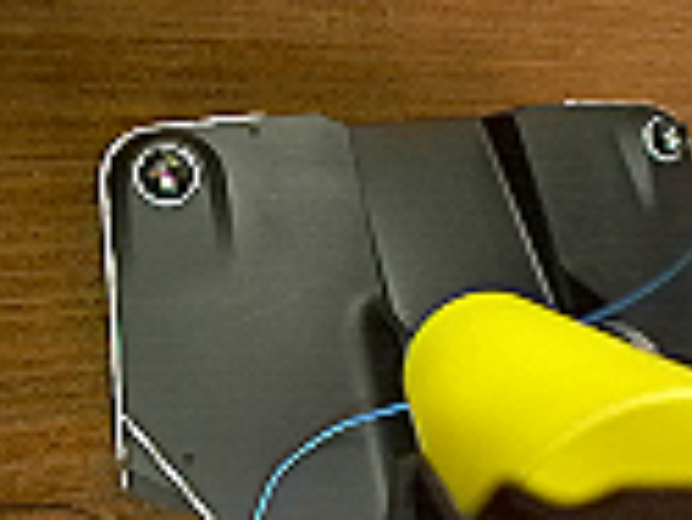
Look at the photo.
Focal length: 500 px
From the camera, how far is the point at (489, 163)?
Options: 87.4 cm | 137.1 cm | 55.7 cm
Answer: 55.7 cm
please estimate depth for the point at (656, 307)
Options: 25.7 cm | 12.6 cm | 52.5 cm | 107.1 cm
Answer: 52.5 cm
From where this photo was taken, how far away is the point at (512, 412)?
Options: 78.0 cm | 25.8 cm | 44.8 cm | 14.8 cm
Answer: 14.8 cm
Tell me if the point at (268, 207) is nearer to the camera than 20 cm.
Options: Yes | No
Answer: No
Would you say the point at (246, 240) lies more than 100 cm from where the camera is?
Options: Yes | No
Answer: No
